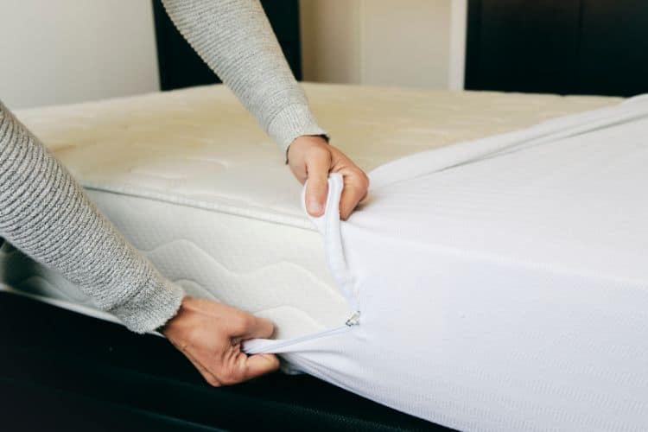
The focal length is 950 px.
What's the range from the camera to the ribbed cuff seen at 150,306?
Close to 1.117 meters.

